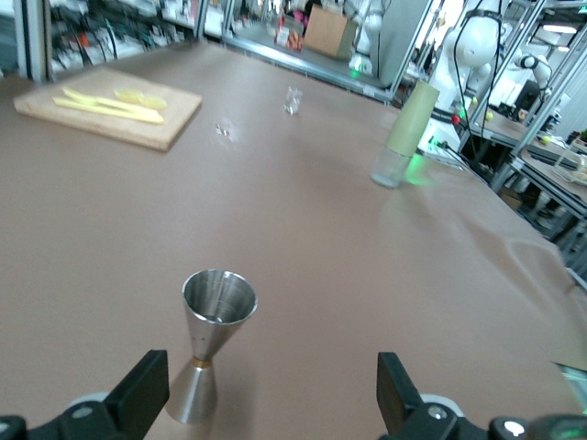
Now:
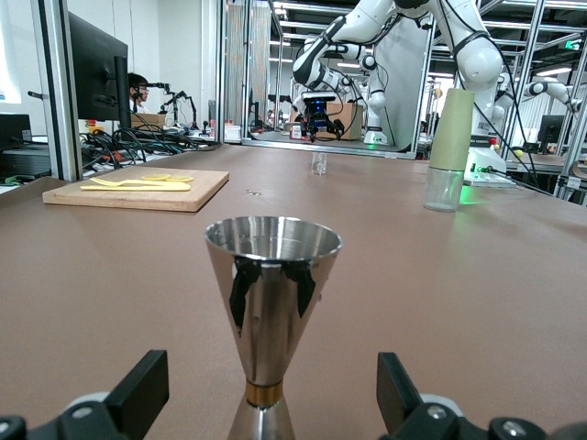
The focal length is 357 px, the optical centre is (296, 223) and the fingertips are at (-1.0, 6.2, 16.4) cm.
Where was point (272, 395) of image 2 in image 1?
[206, 365]
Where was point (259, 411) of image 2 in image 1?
[198, 368]
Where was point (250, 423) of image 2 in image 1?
[192, 375]
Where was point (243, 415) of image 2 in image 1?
[188, 370]
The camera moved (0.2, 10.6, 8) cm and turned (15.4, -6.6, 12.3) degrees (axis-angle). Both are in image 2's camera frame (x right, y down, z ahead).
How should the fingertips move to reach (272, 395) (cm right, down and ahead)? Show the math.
In image 1: (206, 365)
Lens distortion: small
Corrected for the turn = (206, 365) rotated by (-15.4, 6.6, -12.3) degrees = (285, 503)
Parallax in y = 503 - 395 = 108 px
Pixels from centre = 503 - 223 = 280 px
Depth = (focal length · move down - pixels from centre · move ahead) / parallax = (357 · 10.6 - 280 · 8) / 108 = (3784.2 - 2240) / 108 = 1544.2 / 108 = 14.3 cm
Right of the camera = (x - centre x) · depth / focal length = (272 - 296) · 14.3 / 357 = -1.0 cm
Down from the camera = (y - centre y) · depth / focal length = (395 - 223) · 14.3 / 357 = 6.9 cm
From the fingertips = (right, down, depth) - fingertips = (-1.0, 6.9, 14.3) - (-1.0, 6.2, 16.4) = (0.0, 0.7, -2.1) cm
Between the fingers? yes
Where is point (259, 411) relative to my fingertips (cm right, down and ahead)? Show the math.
In image 1: (198, 368)
Lens distortion: small
Corrected for the turn = (198, 368) rotated by (-15.4, 6.6, -12.3) degrees = (277, 508)
Parallax in y = 508 - 411 = 97 px
Pixels from centre = 508 - 223 = 285 px
Depth = (focal length · move down - pixels from centre · move ahead) / parallax = (357 · 10.6 - 285 · 8) / 97 = (3784.2 - 2280) / 97 = 1504.2 / 97 = 15.5 cm
Right of the camera = (x - centre x) · depth / focal length = (259 - 296) · 15.5 / 357 = -1.6 cm
Down from the camera = (y - centre y) · depth / focal length = (411 - 223) · 15.5 / 357 = 8.2 cm
From the fingertips = (right, down, depth) - fingertips = (-1.6, 8.2, 15.5) - (-1.0, 6.2, 16.4) = (-0.6, 2.0, -0.9) cm
Between the fingers? no
